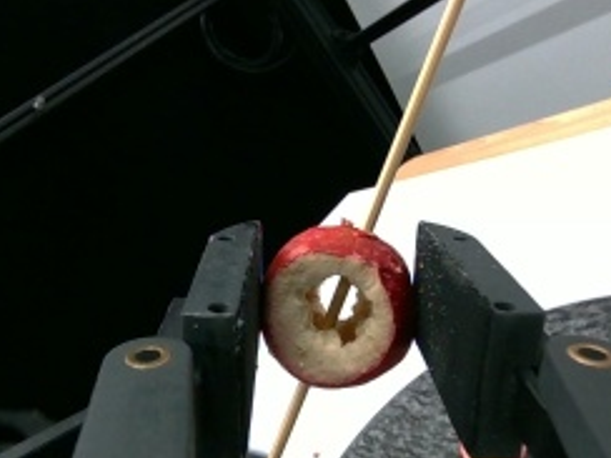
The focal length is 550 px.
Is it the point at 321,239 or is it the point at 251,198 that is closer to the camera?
the point at 321,239

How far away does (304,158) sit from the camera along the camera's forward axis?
5.272 feet

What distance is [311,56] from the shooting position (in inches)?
60.93

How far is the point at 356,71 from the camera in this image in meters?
1.590

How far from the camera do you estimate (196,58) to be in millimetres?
1439

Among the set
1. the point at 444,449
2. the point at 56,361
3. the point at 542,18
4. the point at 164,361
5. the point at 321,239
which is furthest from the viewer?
the point at 542,18

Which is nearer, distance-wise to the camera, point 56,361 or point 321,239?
point 321,239

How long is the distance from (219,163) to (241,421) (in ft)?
4.626

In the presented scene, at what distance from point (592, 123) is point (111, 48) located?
1.161 metres

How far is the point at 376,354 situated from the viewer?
0.094 meters

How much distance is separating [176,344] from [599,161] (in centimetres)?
35.7

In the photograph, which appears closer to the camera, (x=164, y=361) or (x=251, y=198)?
(x=164, y=361)

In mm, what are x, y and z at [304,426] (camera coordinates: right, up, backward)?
(-1, -117, -319)

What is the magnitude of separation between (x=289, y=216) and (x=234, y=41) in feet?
1.678

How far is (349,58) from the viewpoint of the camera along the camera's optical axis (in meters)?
1.568

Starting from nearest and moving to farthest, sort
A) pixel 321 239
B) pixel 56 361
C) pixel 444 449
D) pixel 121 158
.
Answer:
pixel 321 239, pixel 444 449, pixel 56 361, pixel 121 158

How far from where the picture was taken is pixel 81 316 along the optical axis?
1219 mm

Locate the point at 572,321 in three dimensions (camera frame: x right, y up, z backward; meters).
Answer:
(0.109, -0.038, -0.224)

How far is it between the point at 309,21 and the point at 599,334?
1.428 m

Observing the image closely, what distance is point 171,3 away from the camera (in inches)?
55.44

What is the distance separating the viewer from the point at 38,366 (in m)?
1.161

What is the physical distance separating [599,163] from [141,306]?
1.136m

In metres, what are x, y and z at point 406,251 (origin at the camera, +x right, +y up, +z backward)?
(0.079, -0.018, -0.429)
